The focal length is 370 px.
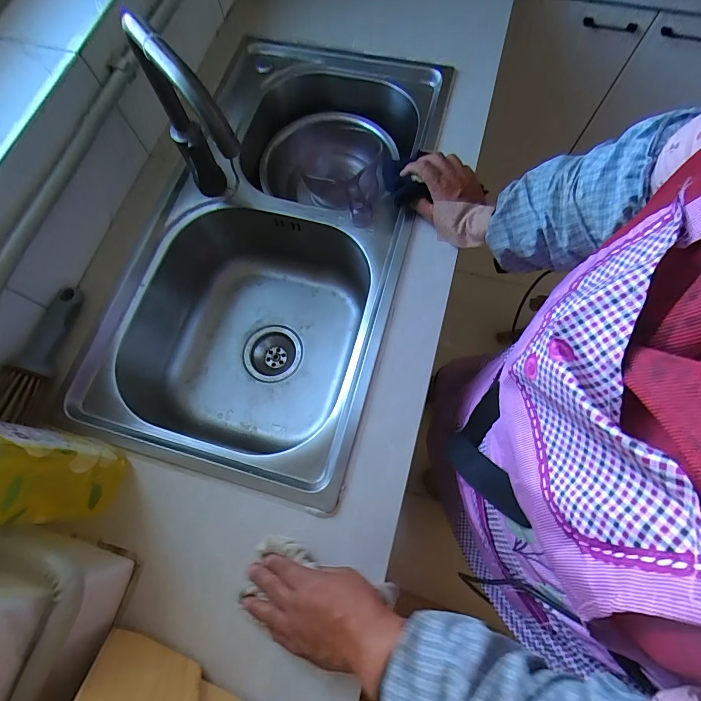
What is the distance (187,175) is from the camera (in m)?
0.593

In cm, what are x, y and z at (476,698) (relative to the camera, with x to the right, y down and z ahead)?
(8.5, 23.4, 25.2)

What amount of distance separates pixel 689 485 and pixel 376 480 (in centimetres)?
33.7

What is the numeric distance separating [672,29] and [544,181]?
77.2 cm

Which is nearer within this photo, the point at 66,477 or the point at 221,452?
the point at 66,477

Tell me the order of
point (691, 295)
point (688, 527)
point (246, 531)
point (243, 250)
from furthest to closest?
1. point (243, 250)
2. point (246, 531)
3. point (691, 295)
4. point (688, 527)

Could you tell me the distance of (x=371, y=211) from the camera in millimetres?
576

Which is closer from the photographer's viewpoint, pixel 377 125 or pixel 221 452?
pixel 221 452

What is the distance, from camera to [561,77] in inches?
35.29

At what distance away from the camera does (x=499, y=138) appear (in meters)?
0.951

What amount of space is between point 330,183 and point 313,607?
2.022 ft

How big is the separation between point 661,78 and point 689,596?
3.941 ft

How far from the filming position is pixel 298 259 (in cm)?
67.7

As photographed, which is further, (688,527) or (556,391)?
(556,391)

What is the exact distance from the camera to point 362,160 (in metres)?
0.766

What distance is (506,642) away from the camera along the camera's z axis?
29.9 centimetres

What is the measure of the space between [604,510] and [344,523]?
12.10 inches

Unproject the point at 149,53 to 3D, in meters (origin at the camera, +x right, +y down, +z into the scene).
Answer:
(-0.191, -0.282, 0.355)

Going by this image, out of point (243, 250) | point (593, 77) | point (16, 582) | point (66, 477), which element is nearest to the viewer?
point (16, 582)

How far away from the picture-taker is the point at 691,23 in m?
0.781

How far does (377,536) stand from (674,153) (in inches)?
17.62

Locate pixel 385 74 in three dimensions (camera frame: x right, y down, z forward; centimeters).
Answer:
(6.3, -49.6, 67.3)

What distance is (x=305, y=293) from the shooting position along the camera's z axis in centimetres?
71.4
